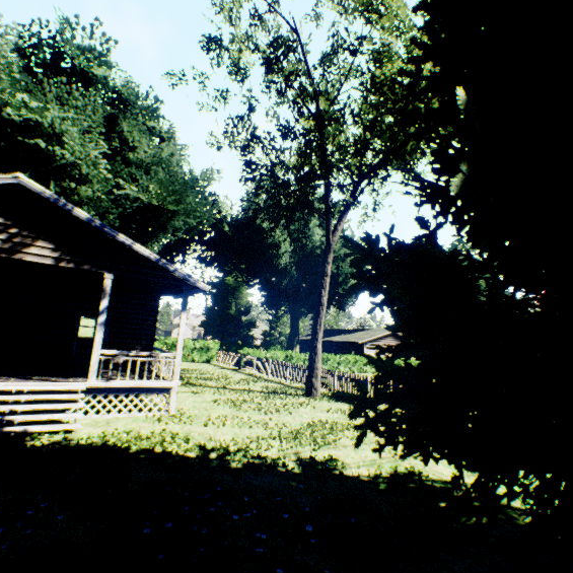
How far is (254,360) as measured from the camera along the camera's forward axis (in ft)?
88.4

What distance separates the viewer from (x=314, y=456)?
7.92 m

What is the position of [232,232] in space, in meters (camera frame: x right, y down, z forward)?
(-7.70, -7.66, 47.15)

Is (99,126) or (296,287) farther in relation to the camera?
(296,287)

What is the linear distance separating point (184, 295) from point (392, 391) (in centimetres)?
913

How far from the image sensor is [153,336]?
1574 centimetres

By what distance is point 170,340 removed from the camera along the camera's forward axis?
3210 cm

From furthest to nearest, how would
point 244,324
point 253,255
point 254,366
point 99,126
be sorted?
1. point 244,324
2. point 253,255
3. point 99,126
4. point 254,366

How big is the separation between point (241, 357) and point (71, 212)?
68.1 feet

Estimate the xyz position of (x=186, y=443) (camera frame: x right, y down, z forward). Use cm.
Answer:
(-256, 403, 824)

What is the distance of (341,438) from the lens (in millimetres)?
9604

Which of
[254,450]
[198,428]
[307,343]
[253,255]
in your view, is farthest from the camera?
[307,343]

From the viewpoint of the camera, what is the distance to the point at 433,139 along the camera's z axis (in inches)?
249

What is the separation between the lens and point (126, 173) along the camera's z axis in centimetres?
2949

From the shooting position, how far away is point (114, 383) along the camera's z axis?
1021cm

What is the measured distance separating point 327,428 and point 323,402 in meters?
5.19

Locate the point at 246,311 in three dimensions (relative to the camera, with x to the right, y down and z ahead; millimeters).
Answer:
(-8239, 5411, 68094)

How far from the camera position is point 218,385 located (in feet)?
60.7

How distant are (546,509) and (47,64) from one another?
123 feet

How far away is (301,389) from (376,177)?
15.2m

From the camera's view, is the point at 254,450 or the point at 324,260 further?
the point at 324,260

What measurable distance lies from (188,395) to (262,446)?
768cm

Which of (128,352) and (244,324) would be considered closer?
(128,352)
